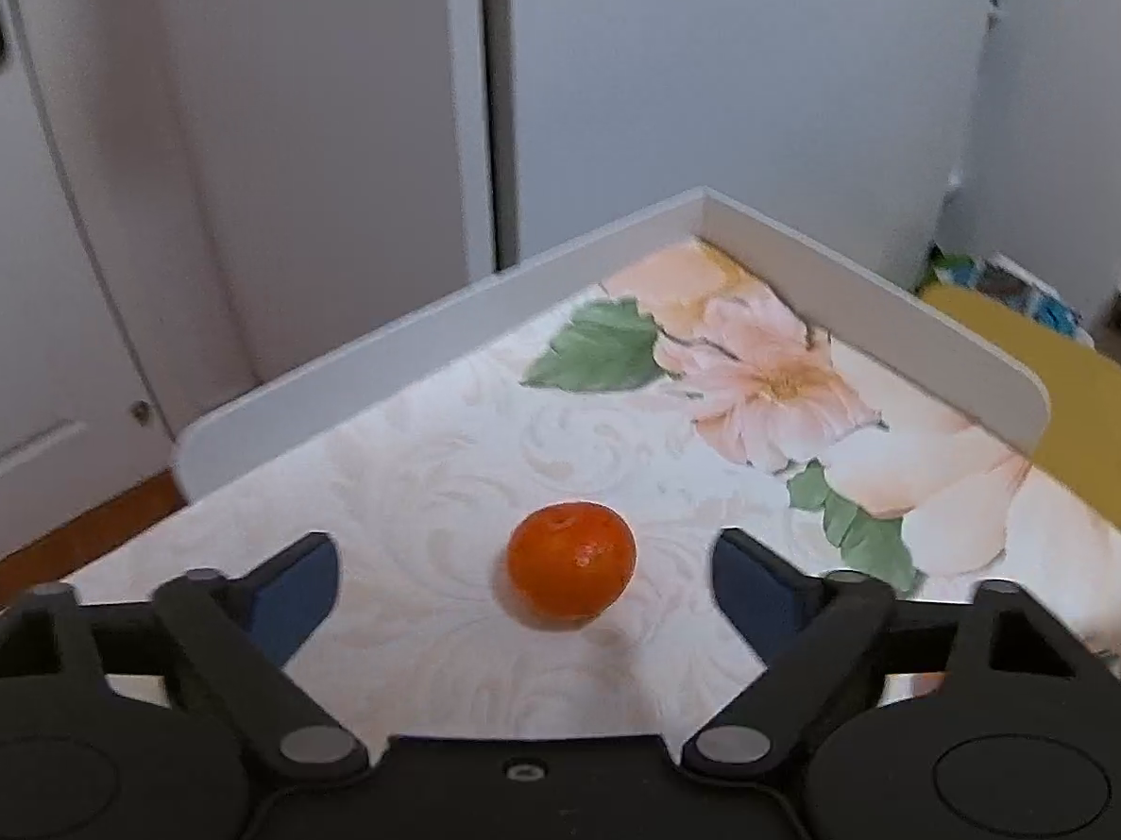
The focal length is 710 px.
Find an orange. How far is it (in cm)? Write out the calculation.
Position in the image: (569, 556)
Edge pixels: (506, 561), (635, 561)
Apparent size = 635 - 506 = 129 px
Actual size ≈ 3.8 cm
Distance = focal length * actual size / apparent size = 710 * 3.8 / 129 = 20.9 cm
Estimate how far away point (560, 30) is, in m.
0.325
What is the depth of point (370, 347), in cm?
26.1
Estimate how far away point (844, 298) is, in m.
0.296
